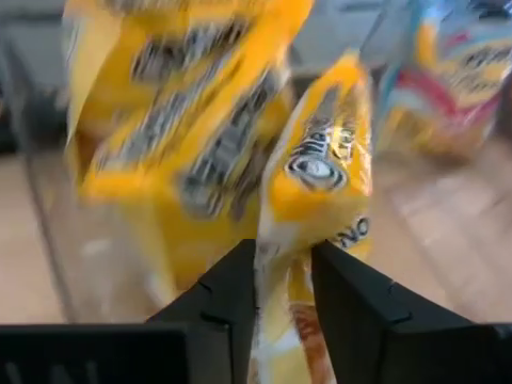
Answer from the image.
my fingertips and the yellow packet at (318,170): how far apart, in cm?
3.2

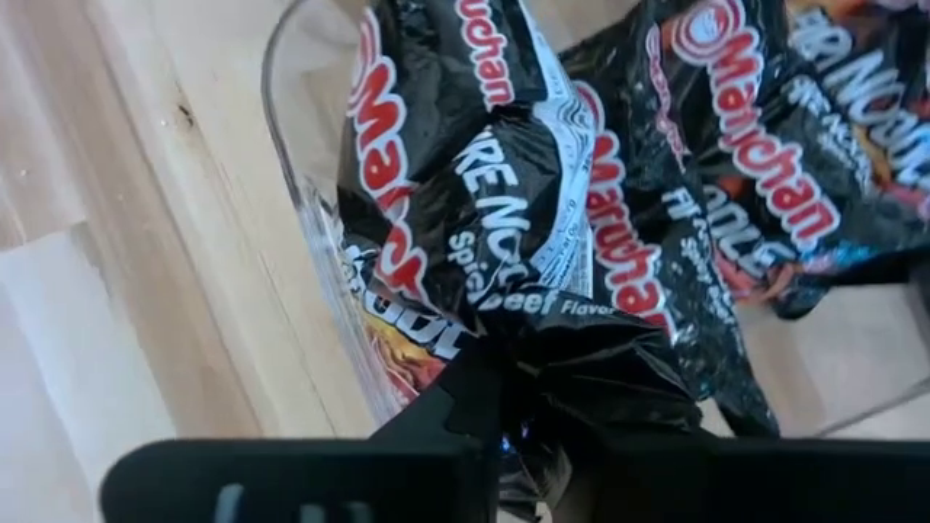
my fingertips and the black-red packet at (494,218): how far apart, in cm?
3.3

